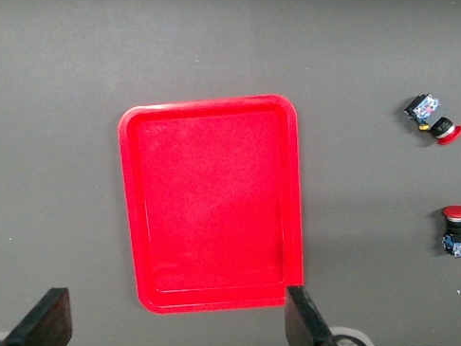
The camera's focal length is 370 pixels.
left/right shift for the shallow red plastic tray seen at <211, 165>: Right by 0.02 metres
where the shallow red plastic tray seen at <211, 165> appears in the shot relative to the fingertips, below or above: Above
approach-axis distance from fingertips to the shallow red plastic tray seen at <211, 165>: 0.41 metres
